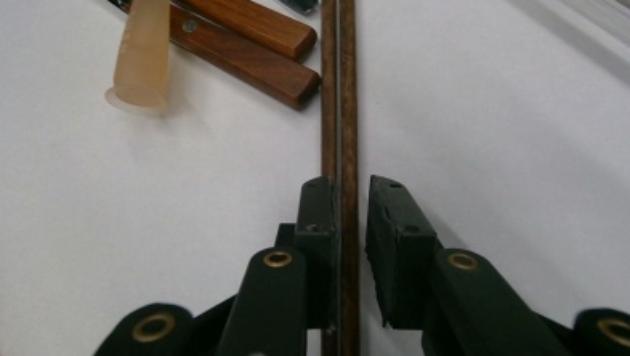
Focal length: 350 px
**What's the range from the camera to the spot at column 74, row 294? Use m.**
Maybe 0.120 m.

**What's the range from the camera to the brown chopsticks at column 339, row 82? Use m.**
Maybe 0.139 m.

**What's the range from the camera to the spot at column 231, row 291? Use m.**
Maybe 0.116 m.

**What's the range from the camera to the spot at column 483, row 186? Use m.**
Maybe 0.121 m.

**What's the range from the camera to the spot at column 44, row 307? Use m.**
Maybe 0.120 m.

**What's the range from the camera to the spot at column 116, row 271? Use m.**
Maybe 0.122 m.

